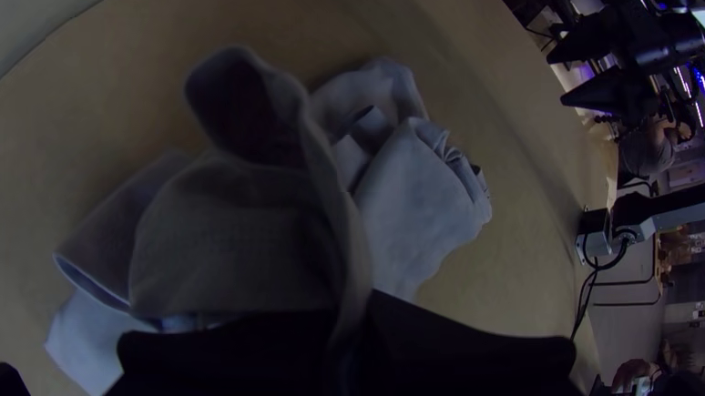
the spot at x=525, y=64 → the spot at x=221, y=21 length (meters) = 0.513
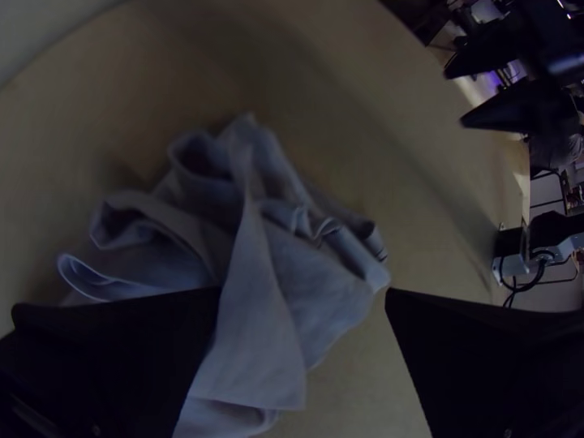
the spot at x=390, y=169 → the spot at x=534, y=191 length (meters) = 2.607
